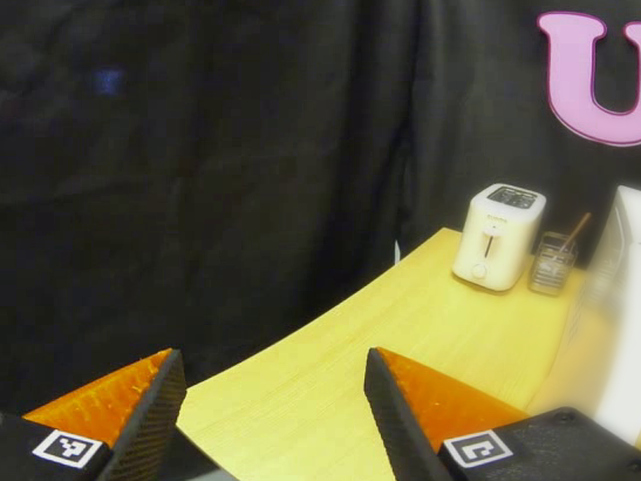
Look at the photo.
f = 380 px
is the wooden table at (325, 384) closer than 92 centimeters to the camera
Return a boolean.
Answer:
true
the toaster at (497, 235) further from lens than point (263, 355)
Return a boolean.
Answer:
true
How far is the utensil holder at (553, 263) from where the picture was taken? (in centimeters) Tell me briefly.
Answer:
58.4 centimeters.
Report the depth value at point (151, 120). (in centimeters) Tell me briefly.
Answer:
Depth: 41.1 centimeters.
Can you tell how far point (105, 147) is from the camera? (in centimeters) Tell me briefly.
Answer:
Point (105, 147) sits about 38.1 centimeters away.
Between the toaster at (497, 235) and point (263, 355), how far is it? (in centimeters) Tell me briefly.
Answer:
roughly 41.3 centimeters
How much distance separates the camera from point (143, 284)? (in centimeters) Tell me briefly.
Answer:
It's roughly 48.5 centimeters from the lens.
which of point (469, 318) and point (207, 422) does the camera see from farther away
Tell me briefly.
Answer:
Probably point (469, 318).
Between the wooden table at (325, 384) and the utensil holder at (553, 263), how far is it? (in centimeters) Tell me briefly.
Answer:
Around 46.4 centimeters, point to point.
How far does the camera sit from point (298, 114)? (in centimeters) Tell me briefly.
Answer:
It's 56.7 centimeters away.
